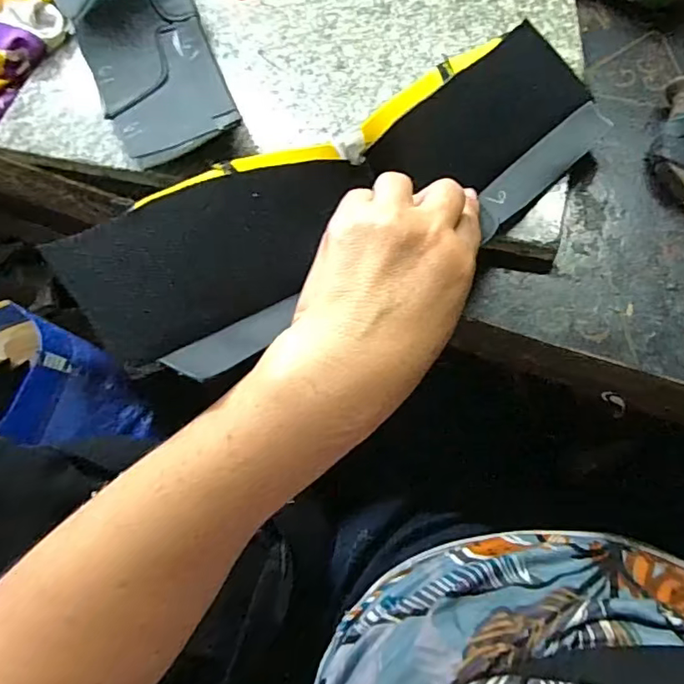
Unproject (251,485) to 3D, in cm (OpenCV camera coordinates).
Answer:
(-3.4, 5.5, 23.4)

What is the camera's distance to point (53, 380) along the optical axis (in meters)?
0.457

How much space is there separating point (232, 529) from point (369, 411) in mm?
80

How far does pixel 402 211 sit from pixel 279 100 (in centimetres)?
18.4

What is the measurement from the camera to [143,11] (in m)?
0.382

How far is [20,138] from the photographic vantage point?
395mm

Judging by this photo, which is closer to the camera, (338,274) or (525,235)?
(338,274)

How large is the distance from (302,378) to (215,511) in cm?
6.4

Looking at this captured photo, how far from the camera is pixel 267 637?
428 mm

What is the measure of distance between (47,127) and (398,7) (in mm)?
273

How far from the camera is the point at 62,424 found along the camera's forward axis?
1.554 ft

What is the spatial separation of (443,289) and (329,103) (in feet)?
0.647

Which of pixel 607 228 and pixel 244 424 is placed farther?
pixel 607 228

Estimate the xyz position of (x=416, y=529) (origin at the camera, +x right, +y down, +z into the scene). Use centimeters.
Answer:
(6.5, 14.8, 45.7)

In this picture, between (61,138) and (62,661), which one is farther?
(61,138)

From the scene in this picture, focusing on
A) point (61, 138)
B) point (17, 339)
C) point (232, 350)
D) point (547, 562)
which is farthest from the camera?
point (17, 339)

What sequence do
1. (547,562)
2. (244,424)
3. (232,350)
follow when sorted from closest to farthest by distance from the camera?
(244,424)
(232,350)
(547,562)

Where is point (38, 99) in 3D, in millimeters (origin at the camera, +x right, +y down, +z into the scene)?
(-224, -184, 408)

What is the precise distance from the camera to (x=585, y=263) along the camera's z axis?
316 millimetres

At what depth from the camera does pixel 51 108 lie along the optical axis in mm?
402

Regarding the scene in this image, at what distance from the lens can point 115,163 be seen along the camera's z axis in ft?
1.227

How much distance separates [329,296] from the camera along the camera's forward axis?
0.236 m

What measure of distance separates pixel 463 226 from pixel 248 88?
20.7cm
